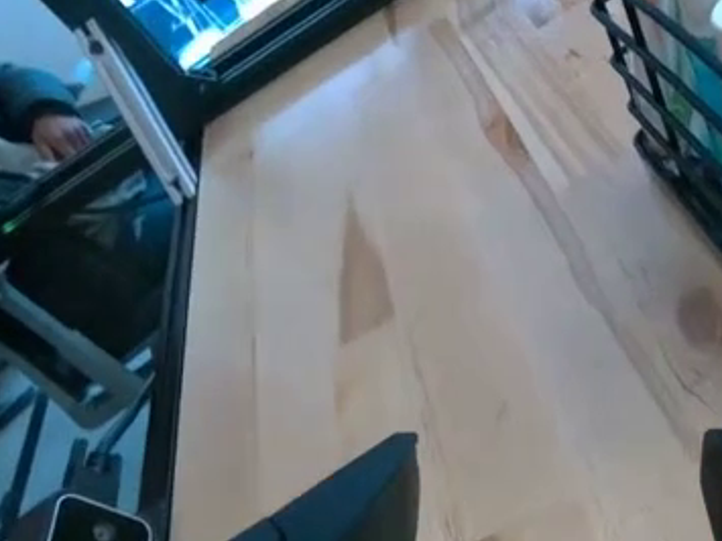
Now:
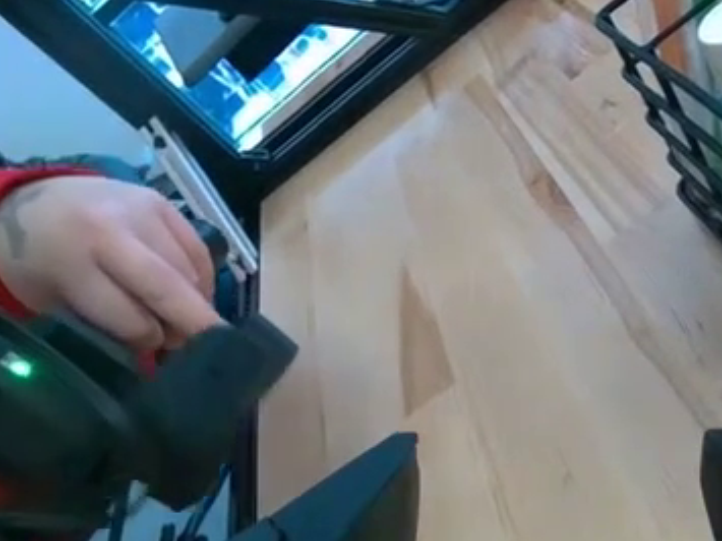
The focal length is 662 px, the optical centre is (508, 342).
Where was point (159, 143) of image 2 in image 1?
[96, 48]
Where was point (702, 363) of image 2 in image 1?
[643, 309]
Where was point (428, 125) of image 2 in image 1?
[387, 61]
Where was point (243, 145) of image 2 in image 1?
[189, 63]
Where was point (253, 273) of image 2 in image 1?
[190, 197]
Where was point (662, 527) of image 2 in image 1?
[589, 463]
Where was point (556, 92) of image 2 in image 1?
[522, 39]
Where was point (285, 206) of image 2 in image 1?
[230, 131]
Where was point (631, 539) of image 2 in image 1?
[559, 473]
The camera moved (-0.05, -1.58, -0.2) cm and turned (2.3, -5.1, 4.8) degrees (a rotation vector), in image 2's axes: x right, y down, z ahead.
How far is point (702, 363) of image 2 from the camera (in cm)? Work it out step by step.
In image 1: (643, 309)
Lens distortion: small
Without the rotation = (643, 309) rotated by (-2.3, 5.1, -4.8) degrees = (703, 321)
Shift in y = 321 - 363 = -42 px
Pixels from centre = 321 - 342 = -21 px
Depth = (focal length * move down - pixels from centre * move ahead) / shift = (662 * (-1.58) - (-21) * (-0.2)) / (-42) = (-1045.96 - 4.2) / (-42) = -1050.16 / (-42) = 25.0 cm
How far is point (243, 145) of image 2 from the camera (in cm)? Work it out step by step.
In image 1: (189, 63)
Lens distortion: small
Without the rotation = (189, 63) rotated by (-2.3, 5.1, -4.8) degrees = (243, 127)
Shift in y = 127 - 145 = -18 px
Pixels from centre = 127 - 342 = -215 px
Depth = (focal length * move down - pixels from centre * move ahead) / shift = (662 * (-1.58) - (-215) * (-0.2)) / (-18) = (-1045.96 - 43) / (-18) = -1088.96 / (-18) = 60.5 cm
